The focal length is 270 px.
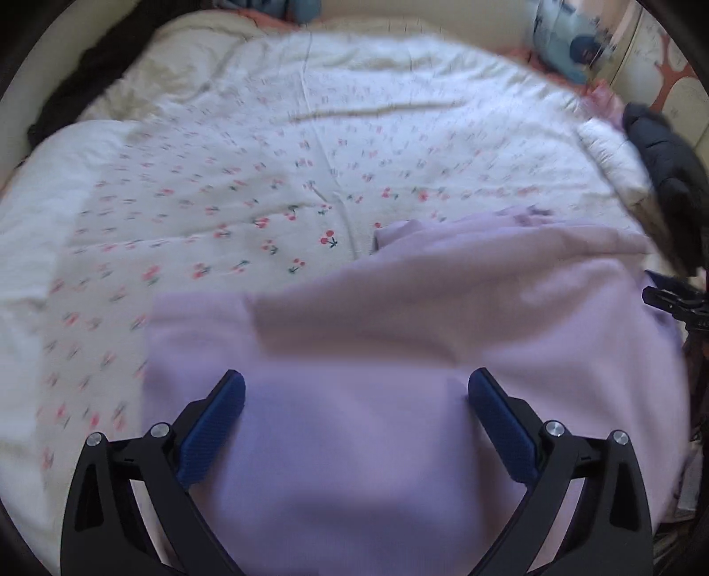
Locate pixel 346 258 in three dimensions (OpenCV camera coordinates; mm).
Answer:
(-5, -28, 198)

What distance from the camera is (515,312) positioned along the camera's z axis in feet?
0.466

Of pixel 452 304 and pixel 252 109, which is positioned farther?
pixel 252 109

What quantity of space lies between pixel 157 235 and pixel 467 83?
2.205 feet

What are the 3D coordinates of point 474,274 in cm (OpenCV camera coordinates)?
(6.7, -1.3, 14.2)

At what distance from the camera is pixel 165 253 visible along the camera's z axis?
0.620 ft

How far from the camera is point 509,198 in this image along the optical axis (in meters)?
0.256

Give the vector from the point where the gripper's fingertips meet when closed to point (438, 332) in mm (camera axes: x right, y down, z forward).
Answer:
(45, -16, 10)

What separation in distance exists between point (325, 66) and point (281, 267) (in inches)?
18.78

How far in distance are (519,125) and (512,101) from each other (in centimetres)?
19.3

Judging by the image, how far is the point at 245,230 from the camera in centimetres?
20.8

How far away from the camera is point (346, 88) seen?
0.335 metres

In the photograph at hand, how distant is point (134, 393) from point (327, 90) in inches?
17.31

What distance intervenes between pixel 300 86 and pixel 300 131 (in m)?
0.157

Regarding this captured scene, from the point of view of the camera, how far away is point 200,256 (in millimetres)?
193

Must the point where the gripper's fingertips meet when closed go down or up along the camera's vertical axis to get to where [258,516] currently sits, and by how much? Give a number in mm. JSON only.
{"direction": "down", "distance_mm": 59}

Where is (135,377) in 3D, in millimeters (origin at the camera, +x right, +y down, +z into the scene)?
(-154, 56, 140)

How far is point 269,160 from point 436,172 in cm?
17.6

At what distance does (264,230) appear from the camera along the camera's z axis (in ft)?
0.681

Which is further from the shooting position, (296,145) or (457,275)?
(296,145)

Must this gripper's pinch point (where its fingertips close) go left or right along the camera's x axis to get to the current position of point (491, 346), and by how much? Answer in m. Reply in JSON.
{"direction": "right", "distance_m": 0.078}

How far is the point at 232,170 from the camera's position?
232 mm

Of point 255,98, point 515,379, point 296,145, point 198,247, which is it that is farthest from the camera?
point 255,98

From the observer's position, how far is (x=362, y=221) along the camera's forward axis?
0.709 ft

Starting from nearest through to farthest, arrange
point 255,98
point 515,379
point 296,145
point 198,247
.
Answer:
1. point 515,379
2. point 198,247
3. point 296,145
4. point 255,98

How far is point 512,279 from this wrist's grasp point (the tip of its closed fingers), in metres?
0.107

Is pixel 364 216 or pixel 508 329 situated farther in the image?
pixel 364 216
